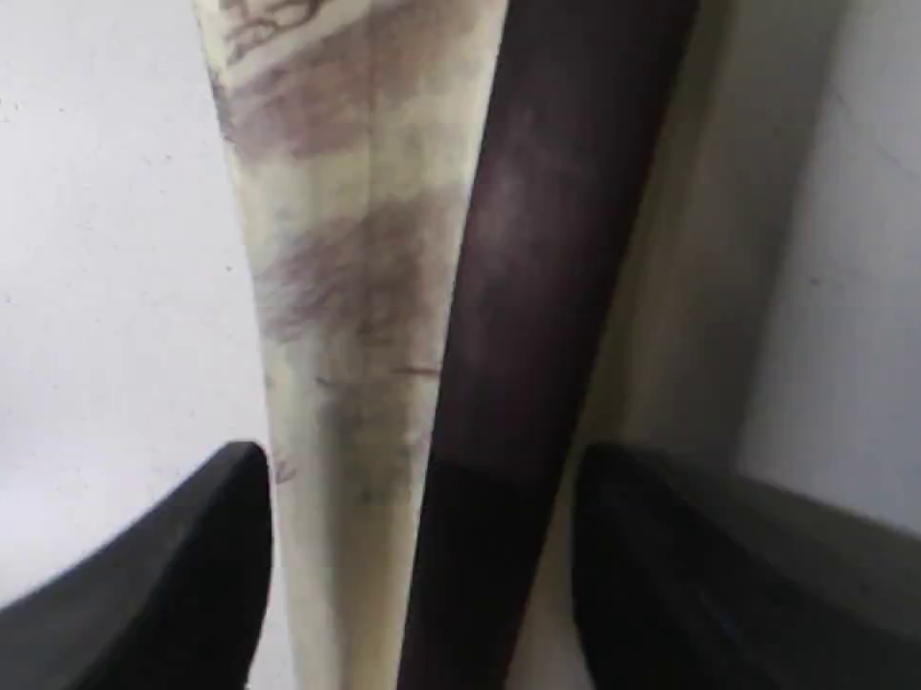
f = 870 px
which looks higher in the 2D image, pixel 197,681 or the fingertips the fingertips
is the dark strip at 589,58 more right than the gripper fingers yes
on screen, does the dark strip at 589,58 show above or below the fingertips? above
